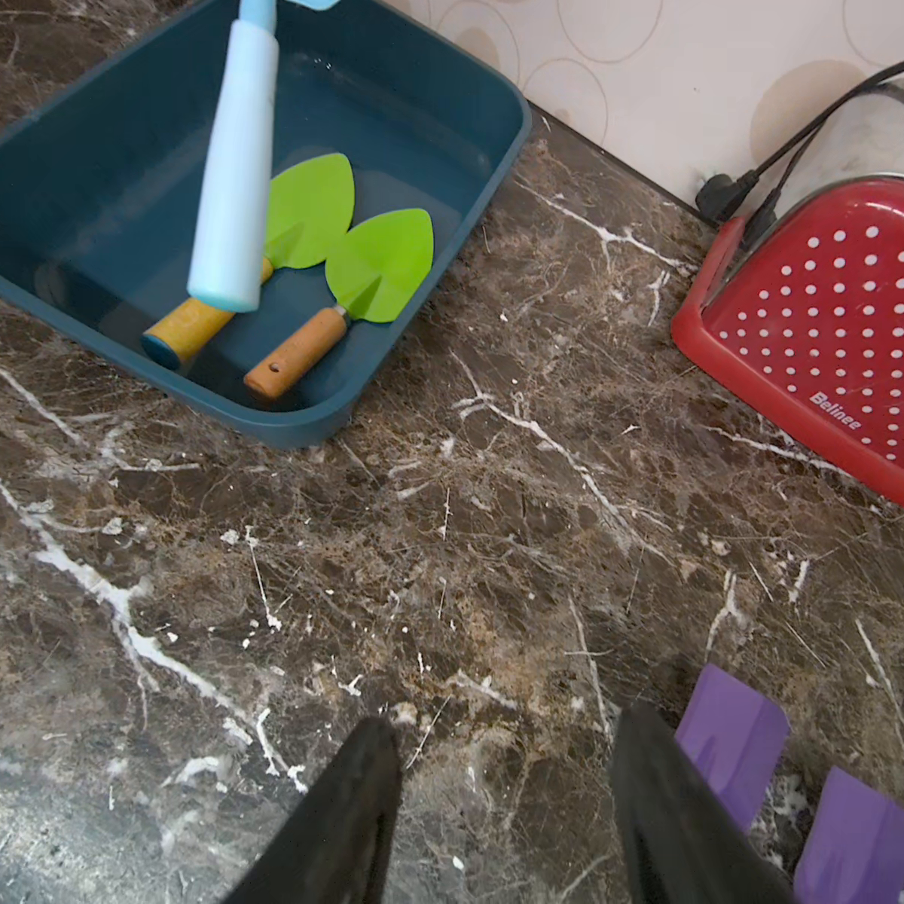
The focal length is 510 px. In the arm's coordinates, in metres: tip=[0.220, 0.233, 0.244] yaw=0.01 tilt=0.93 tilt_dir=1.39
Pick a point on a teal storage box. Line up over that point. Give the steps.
Teal storage box: pixel (60, 215)
Spot straight below the gripper: (415, 718)
Error right in the image ≈ -0.260 m
Error up in the image ≈ 0.279 m
Image right, in the arm's axes = (cos(yaw), sin(yaw)) = (cos(0.01), sin(0.01)) = (1.000, 0.010)
Image up, in the arm's axes = (-sin(yaw), cos(yaw)) = (-0.010, 1.000)
Move = error right × image right + error up × image up = -0.260 × (1.000, 0.010) + 0.279 × (-0.010, 1.000) = (-0.263, 0.276) m
Target = tip + move = (0.220, 0.233) + (-0.263, 0.276) = (-0.043, 0.509) m
Distance to move = √((-0.263)² + 0.276²) = 0.381 m
Already lined up (within 0.02 m)? 0.381 ≥ 0.02, so no
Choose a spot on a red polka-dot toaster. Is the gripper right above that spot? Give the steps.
Red polka-dot toaster: pixel (899, 325)
Spot straight below the gripper: (415, 718)
Error right in the image ≈ 0.292 m
Error up in the image ≈ 0.223 m
Image right, in the arm's axes = (cos(yaw), sin(yaw)) = (cos(0.01), sin(0.01)) = (1.000, 0.010)
Image up, in the arm's axes = (-sin(yaw), cos(yaw)) = (-0.010, 1.000)
Move = error right × image right + error up × image up = 0.292 × (1.000, 0.010) + 0.223 × (-0.010, 1.000) = (0.290, 0.226) m
Target = tip + move = (0.220, 0.233) + (0.290, 0.226) = (0.510, 0.459) m
Distance to move = √(0.290² + 0.226²) = 0.368 m
Lined up (within 0.02 m)? 0.368 ≥ 0.02, so no
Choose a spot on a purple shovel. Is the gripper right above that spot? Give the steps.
Purple shovel: pixel (859, 852)
Spot straight below the gripper: (415, 718)
Error right in the image ≈ 0.278 m
Error up in the image ≈ -0.070 m
Image right, in the arm's axes = (cos(yaw), sin(yaw)) = (cos(0.01), sin(0.01)) = (1.000, 0.010)
Image up, in the arm's axes = (-sin(yaw), cos(yaw)) = (-0.010, 1.000)
Move = error right × image right + error up × image up = 0.278 × (1.000, 0.010) + (-0.070) × (-0.010, 1.000) = (0.279, -0.067) m
Target = tip + move = (0.220, 0.233) + (0.279, -0.067) = (0.499, 0.166) m
Distance to move = √(0.279² + (-0.067)²) = 0.287 m
Lined up (within 0.02 m)? 0.287 ≥ 0.02, so no
